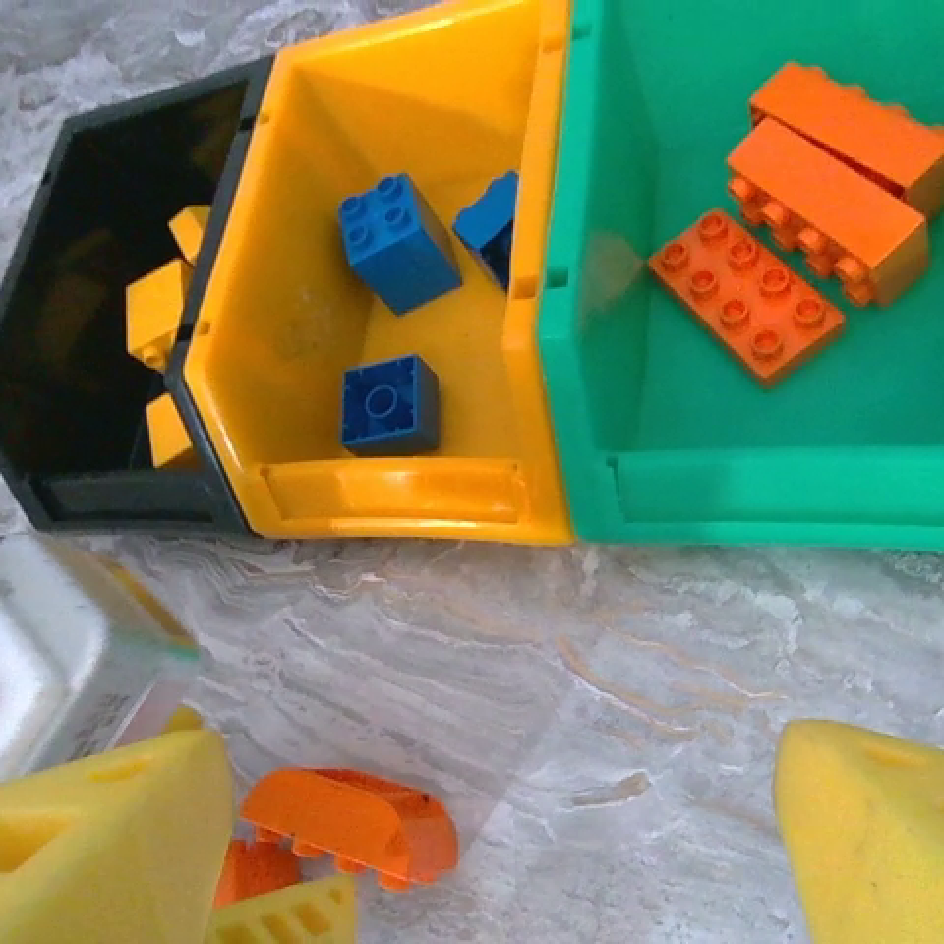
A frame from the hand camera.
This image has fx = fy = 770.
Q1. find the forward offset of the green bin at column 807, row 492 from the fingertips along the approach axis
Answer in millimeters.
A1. about 107 mm

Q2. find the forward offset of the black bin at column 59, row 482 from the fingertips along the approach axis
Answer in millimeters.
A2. about 210 mm

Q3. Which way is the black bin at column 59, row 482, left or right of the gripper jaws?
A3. left

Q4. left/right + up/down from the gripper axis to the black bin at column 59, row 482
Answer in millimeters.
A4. left: 177 mm; down: 64 mm

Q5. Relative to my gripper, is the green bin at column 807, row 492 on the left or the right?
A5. right

